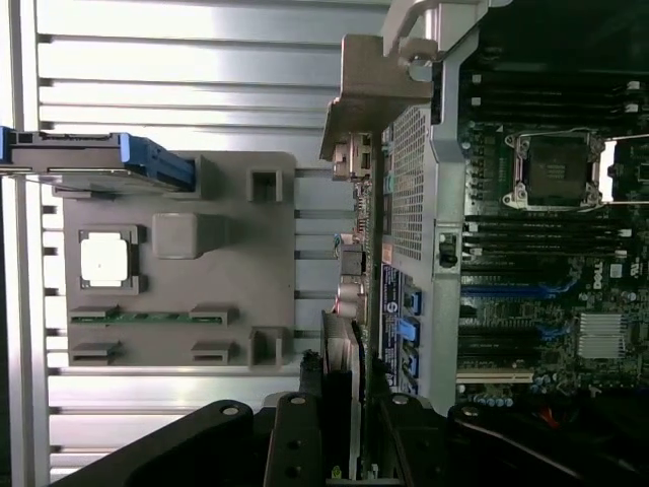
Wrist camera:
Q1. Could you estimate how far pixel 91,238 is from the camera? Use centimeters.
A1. approximately 36 centimeters

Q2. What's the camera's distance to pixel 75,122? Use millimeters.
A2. approximately 378 millimeters

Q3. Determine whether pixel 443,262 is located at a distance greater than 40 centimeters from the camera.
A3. nope

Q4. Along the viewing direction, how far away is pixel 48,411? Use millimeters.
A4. approximately 394 millimeters

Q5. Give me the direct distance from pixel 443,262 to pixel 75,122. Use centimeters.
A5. approximately 36 centimeters

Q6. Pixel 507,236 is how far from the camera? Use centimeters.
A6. approximately 38 centimeters

